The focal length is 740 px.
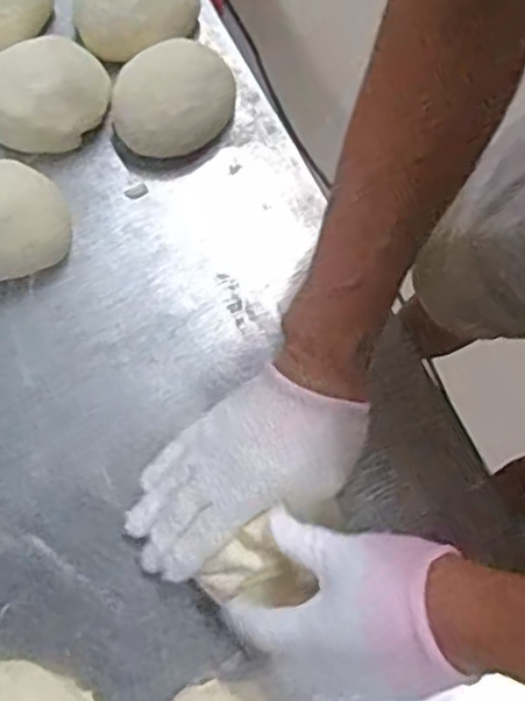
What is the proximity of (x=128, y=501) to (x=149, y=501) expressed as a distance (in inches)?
0.72

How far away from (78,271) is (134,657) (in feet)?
0.92

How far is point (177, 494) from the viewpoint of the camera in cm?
49.0

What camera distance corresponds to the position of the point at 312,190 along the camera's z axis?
596 millimetres

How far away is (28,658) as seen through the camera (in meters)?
0.48

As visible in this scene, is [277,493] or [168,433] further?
[168,433]

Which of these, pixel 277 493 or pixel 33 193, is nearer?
pixel 277 493

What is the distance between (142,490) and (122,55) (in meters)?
0.35

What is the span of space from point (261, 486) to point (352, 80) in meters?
1.13

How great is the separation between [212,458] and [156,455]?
0.06m

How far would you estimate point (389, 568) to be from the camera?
42.3 centimetres

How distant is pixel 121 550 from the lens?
50.5cm

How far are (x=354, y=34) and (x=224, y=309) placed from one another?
101.2 cm

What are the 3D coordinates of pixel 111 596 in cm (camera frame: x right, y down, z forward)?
(-10.4, 16.9, 49.6)

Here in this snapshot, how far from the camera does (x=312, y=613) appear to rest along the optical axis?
431 millimetres

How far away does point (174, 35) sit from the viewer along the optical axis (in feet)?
1.99

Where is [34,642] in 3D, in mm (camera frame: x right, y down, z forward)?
(-154, 198, 482)

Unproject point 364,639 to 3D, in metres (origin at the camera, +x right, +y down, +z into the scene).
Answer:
(0.056, 0.162, 0.419)

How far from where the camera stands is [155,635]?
19.41 inches

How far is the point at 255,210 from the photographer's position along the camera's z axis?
587 mm
